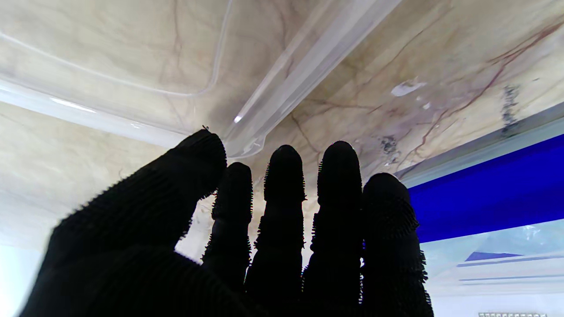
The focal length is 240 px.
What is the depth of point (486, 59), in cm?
8.6
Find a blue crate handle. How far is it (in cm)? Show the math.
Location: (484, 193)
Edges: (486, 161), (501, 229)
Apparent size = sqrt((501 - 486)**2 + (229 - 161)**2) = 70 px
True size ~ 3.2 cm
Distance from the camera = focal length * true size / apparent size = 240 * 3.2 / 70 = 11.0 cm
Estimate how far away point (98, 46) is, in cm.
8.6
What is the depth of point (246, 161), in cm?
15.4
